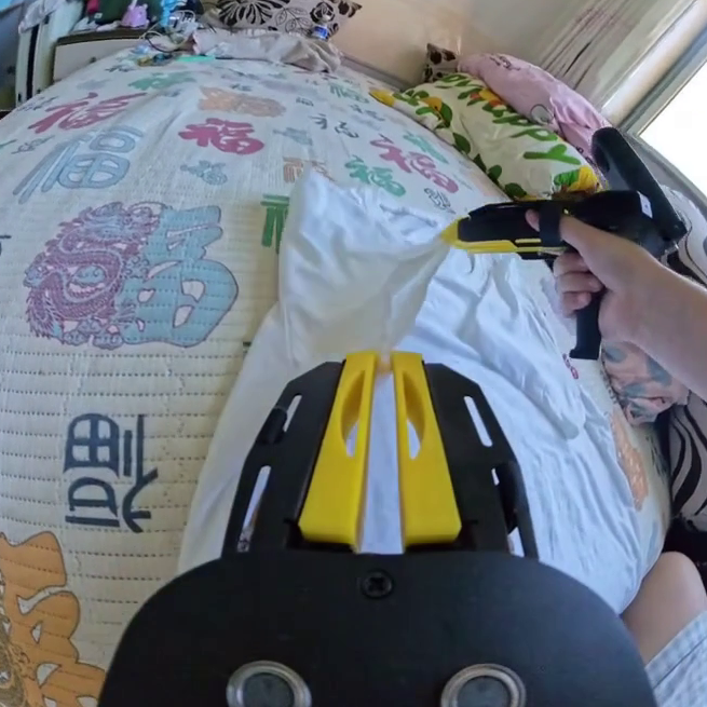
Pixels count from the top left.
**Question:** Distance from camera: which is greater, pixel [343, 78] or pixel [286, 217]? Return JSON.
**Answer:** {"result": "pixel [343, 78]"}

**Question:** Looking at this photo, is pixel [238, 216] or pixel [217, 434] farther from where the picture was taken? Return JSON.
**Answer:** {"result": "pixel [238, 216]"}

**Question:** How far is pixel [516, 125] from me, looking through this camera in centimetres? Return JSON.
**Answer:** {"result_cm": 77.9}

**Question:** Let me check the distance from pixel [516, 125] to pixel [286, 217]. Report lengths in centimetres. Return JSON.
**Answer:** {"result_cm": 103.0}

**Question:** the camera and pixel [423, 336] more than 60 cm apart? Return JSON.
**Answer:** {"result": false}

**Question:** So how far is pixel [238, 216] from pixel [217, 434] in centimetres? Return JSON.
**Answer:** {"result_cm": 21.9}

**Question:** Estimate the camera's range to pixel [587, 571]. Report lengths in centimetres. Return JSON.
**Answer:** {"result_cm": 20.6}

